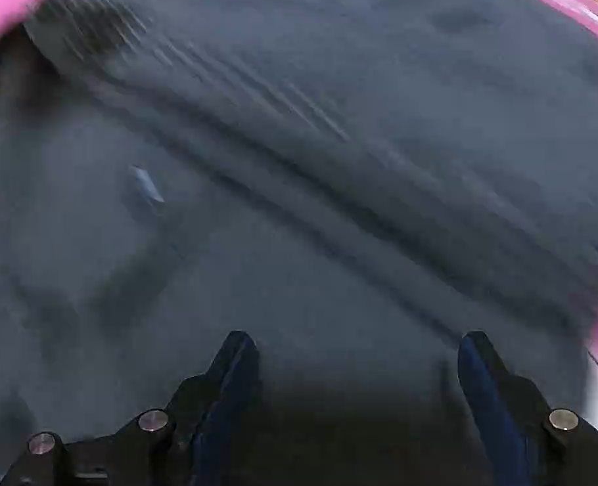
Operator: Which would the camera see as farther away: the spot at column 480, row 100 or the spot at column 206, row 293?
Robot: The spot at column 480, row 100.
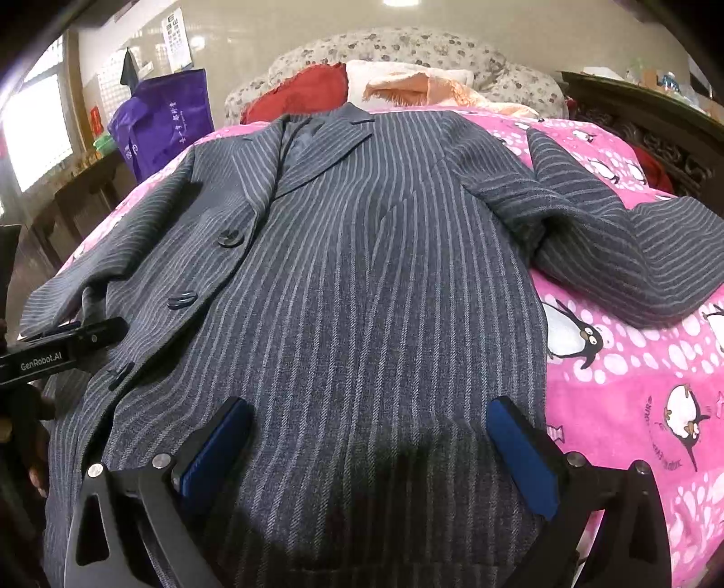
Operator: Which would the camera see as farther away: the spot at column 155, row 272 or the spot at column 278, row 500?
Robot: The spot at column 155, row 272.
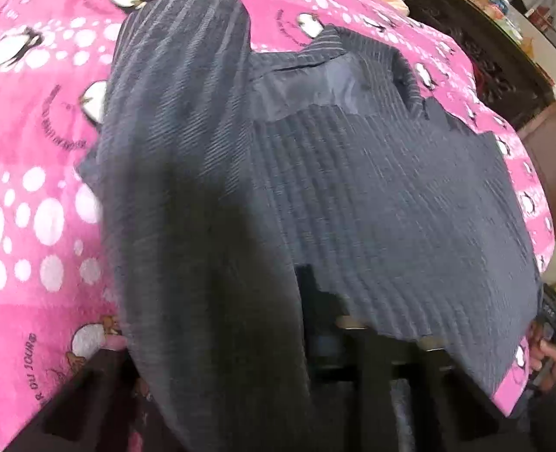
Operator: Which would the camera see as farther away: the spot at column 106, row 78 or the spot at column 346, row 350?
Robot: The spot at column 106, row 78.
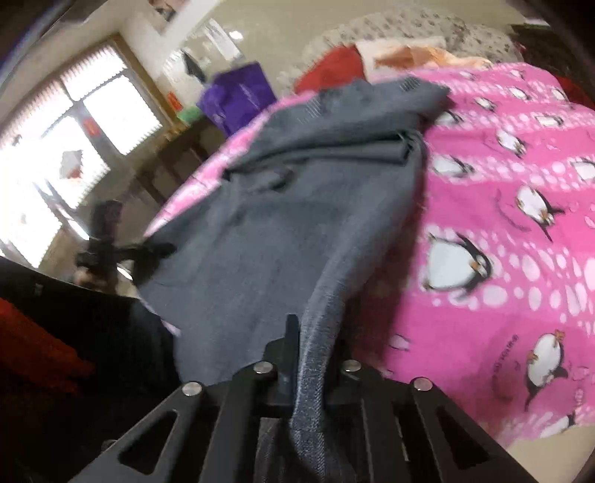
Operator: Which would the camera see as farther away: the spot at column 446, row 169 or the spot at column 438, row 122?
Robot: The spot at column 438, row 122.
